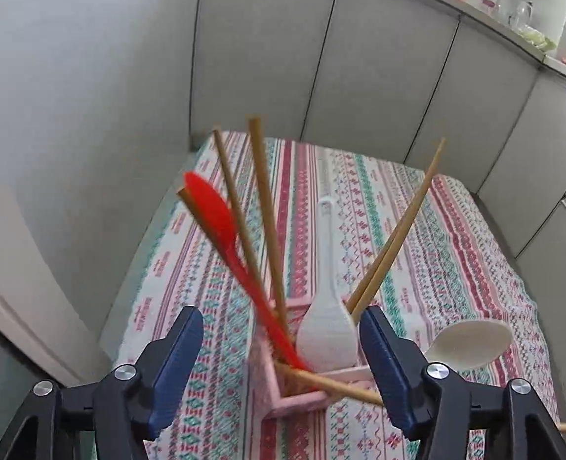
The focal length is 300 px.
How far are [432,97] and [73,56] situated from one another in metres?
1.018

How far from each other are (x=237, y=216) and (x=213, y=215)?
1.6 centimetres

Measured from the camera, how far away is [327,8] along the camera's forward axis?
713 mm

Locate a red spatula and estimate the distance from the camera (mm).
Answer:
(219, 221), 170 mm

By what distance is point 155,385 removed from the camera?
0.070m

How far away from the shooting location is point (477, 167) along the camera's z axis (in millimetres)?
1054

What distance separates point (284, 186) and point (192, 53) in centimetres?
66.6

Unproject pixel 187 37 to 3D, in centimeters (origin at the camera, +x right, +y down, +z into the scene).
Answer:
(-28.2, -57.0, 73.5)

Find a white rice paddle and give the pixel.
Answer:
(326, 325)

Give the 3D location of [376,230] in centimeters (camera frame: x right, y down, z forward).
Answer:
(14.6, 0.1, 46.1)

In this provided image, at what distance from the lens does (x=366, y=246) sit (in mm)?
432

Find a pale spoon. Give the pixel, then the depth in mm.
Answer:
(473,345), 150 mm

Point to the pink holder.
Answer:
[293, 387]

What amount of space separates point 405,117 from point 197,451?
3.507 feet

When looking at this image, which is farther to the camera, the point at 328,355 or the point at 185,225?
the point at 185,225

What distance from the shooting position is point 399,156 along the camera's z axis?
3.474 feet

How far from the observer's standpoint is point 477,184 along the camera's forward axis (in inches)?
43.81

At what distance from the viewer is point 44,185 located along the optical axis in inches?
12.77

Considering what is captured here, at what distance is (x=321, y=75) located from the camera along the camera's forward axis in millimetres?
872

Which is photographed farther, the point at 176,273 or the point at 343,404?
the point at 176,273

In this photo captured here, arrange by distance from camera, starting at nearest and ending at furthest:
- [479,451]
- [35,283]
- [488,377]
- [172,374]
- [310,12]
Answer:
[172,374] → [35,283] → [479,451] → [488,377] → [310,12]

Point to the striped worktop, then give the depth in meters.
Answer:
(465, 255), 0.459 meters
